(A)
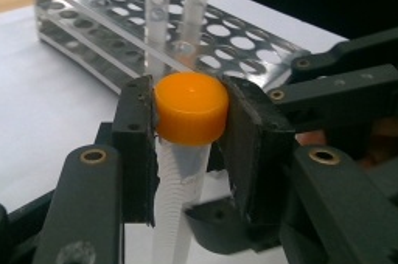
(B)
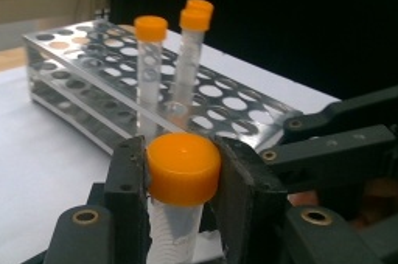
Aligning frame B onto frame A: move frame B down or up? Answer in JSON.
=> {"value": "up"}
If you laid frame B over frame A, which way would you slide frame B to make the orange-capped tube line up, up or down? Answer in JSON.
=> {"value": "up"}
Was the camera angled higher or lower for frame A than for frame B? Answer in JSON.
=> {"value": "lower"}
